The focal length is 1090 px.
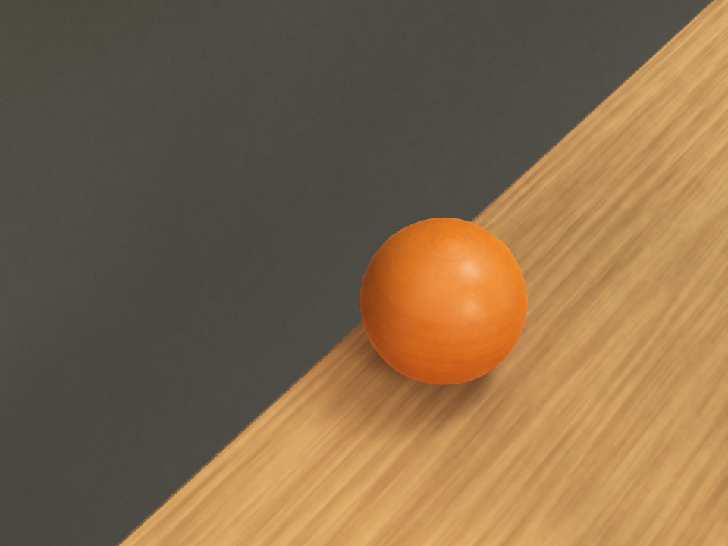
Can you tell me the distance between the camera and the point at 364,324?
0.431m

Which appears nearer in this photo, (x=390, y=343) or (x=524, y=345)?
(x=390, y=343)

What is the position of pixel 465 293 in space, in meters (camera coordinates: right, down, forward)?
(0.038, 0.008, 0.404)

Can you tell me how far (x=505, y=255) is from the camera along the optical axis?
0.420 m

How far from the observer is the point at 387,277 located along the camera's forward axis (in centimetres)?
41.4

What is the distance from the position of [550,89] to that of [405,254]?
26.08 inches

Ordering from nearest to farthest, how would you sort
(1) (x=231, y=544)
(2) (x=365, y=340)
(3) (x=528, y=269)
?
(1) (x=231, y=544) → (2) (x=365, y=340) → (3) (x=528, y=269)

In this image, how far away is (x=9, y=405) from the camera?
611 mm

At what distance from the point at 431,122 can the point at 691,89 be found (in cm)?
29.7

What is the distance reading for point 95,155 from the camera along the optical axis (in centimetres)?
57.2

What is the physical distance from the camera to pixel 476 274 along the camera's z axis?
1.334 ft

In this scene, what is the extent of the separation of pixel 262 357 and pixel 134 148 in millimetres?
269

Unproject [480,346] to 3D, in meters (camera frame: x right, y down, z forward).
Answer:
(0.044, 0.028, 0.410)

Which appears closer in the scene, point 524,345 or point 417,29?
point 524,345

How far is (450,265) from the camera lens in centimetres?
40.6

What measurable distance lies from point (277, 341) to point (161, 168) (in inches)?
9.58

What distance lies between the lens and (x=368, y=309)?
422mm
